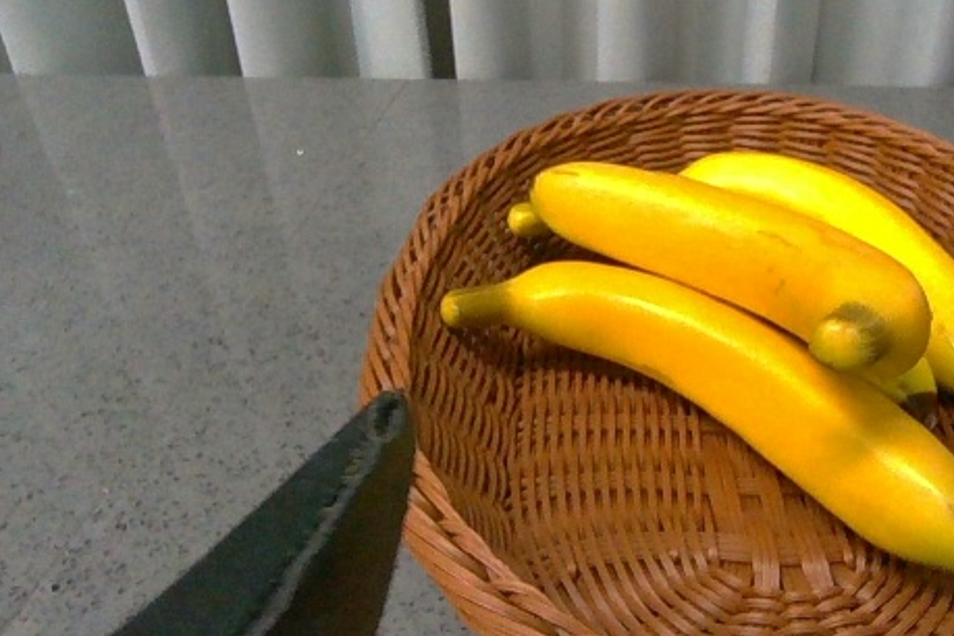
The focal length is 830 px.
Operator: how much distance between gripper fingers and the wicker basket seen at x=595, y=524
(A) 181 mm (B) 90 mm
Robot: A
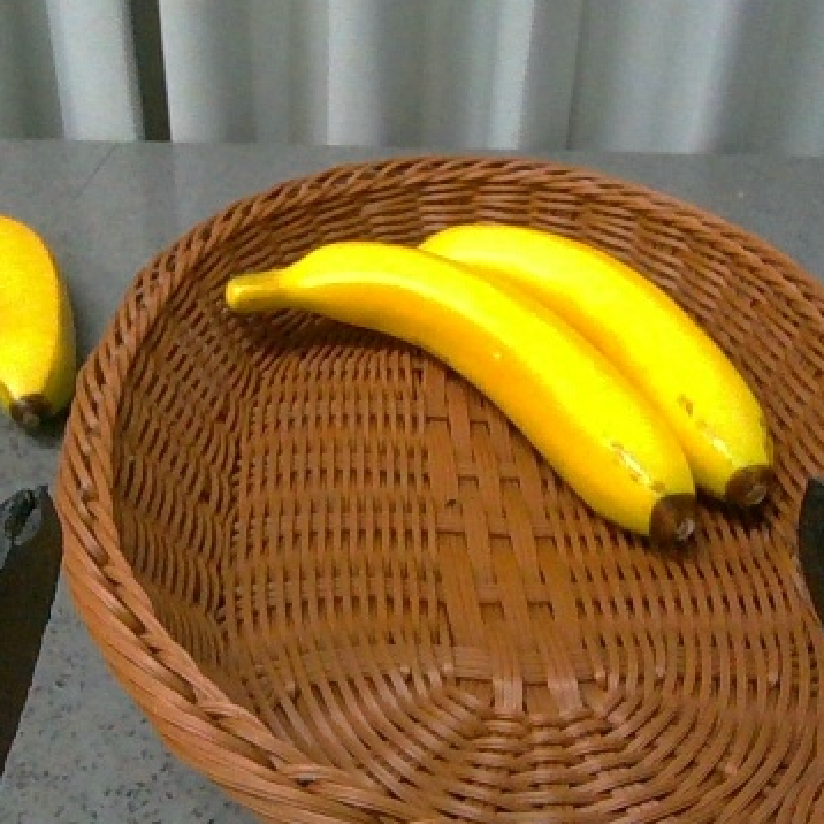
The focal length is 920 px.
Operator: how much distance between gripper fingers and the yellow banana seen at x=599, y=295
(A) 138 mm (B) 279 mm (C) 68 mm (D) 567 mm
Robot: B
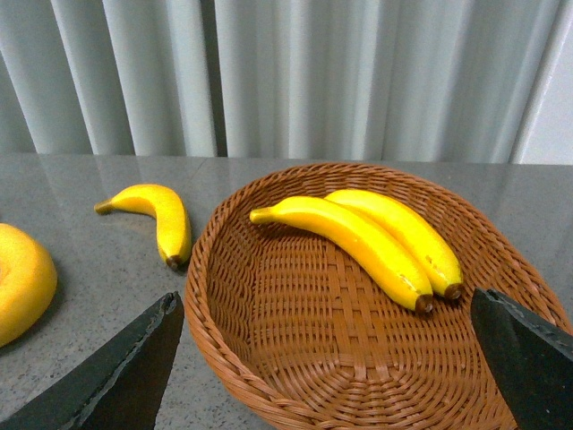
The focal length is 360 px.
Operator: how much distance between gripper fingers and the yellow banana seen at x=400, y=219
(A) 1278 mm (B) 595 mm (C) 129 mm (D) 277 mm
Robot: D
